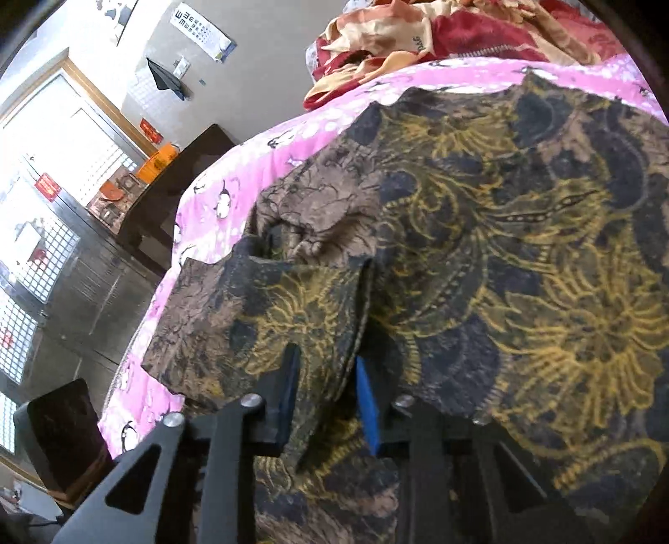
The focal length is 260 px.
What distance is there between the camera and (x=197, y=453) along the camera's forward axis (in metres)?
0.060

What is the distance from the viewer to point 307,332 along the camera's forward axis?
0.434 feet

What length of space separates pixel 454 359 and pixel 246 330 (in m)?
0.124

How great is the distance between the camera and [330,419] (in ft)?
0.347

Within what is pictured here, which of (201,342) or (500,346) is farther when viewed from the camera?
(201,342)

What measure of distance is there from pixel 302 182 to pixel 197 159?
156.4 cm

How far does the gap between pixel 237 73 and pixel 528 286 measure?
5.162 ft

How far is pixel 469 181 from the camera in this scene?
100 mm

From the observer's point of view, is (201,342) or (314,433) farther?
(201,342)

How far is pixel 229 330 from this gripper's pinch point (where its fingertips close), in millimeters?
76

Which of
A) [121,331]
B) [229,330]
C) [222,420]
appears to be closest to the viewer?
[222,420]

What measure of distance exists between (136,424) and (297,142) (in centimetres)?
37.5

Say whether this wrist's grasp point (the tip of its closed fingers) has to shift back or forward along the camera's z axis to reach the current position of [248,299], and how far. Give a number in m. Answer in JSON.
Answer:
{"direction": "forward", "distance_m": 0.037}

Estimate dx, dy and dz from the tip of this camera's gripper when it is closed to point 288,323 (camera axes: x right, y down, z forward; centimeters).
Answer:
(-2.2, -1.5, 1.4)

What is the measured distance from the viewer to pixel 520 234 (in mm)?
82

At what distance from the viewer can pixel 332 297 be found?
5.01 inches

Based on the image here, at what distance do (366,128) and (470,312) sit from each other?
127 mm

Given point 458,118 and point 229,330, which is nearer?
point 458,118

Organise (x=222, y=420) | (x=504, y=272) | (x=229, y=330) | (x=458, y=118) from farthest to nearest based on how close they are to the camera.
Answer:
(x=229, y=330) > (x=458, y=118) > (x=504, y=272) > (x=222, y=420)

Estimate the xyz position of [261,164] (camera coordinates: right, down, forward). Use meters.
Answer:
(-0.063, -0.122, 0.233)

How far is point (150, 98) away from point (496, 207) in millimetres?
2274

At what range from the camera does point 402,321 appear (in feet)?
0.354

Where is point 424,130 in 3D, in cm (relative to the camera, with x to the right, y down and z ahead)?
(5.7, -8.9, 11.9)

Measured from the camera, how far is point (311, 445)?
0.103 metres

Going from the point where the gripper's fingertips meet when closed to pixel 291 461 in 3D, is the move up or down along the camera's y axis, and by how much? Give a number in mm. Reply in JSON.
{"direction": "down", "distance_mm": 50}

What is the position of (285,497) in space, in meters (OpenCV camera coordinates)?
(-0.019, 0.105, 0.094)

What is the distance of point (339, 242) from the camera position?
150 mm
